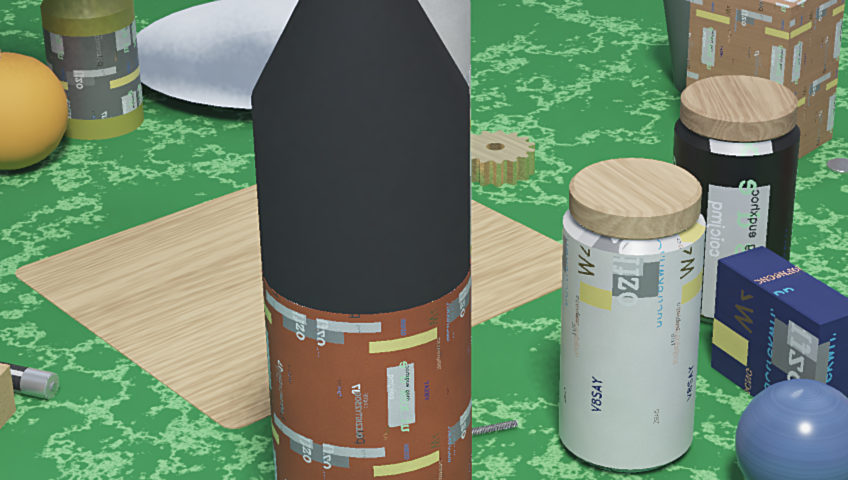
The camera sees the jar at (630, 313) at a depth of 863 millimetres.
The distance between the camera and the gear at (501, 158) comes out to 1200 millimetres.
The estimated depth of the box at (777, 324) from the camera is 935 millimetres.
